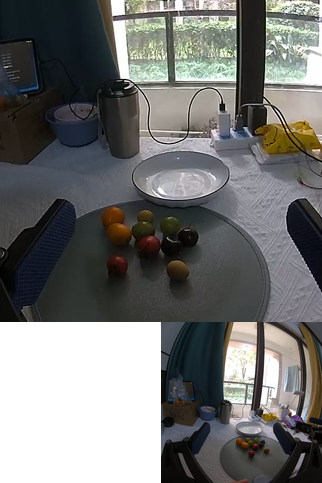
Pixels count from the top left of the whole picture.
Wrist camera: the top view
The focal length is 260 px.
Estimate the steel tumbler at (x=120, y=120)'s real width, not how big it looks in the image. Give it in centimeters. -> About 9.2cm
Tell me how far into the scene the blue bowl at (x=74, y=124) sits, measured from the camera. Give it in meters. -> About 0.579m
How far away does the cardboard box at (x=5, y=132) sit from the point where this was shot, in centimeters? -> About 49.9cm
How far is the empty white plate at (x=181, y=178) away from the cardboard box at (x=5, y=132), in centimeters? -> About 41.8cm
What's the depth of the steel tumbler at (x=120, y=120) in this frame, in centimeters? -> About 54.7cm
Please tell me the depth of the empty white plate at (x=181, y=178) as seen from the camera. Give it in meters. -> About 0.490m
